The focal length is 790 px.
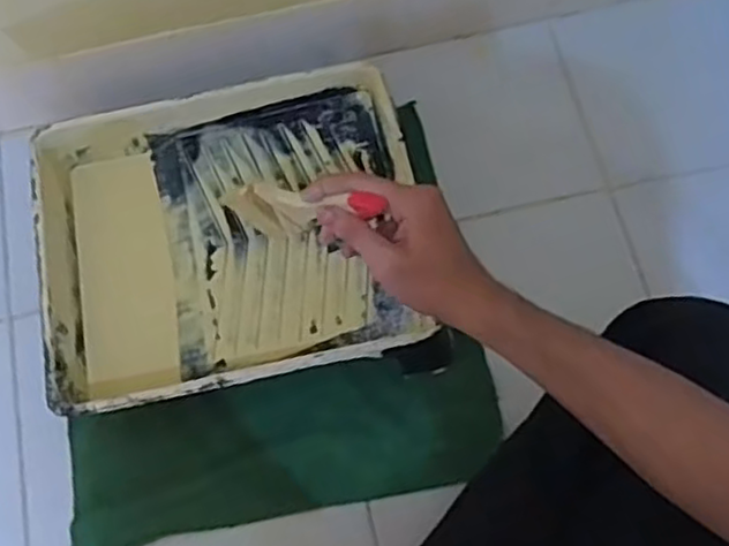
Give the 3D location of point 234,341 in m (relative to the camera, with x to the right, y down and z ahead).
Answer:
(-0.116, 0.062, 0.703)

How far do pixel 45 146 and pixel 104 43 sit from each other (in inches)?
4.47

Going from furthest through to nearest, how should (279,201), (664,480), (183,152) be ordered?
(183,152)
(279,201)
(664,480)

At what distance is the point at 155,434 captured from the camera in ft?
2.301

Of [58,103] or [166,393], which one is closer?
[166,393]

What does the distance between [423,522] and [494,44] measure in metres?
0.495

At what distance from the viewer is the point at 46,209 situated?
0.709 meters

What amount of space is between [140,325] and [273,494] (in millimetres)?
200

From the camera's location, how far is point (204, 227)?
2.446 feet

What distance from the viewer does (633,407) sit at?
47.2cm

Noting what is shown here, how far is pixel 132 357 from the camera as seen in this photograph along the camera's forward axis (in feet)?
2.359

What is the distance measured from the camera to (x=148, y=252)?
758 millimetres

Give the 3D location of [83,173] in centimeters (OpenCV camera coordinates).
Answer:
(-27.9, -9.9, 77.1)

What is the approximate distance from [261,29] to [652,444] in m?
0.566

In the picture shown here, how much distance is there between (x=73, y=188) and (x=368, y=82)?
0.308 metres

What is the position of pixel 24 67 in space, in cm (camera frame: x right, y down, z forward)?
(-33.1, -20.1, 75.6)

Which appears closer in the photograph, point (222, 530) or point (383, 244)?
point (383, 244)

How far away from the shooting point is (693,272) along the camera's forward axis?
36.06 inches

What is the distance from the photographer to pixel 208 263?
0.733 m

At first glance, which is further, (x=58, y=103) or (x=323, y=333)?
(x=58, y=103)

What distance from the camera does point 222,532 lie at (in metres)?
0.696

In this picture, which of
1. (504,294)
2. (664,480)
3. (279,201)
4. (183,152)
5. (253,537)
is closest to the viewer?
(664,480)

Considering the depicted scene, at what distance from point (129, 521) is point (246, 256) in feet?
0.842
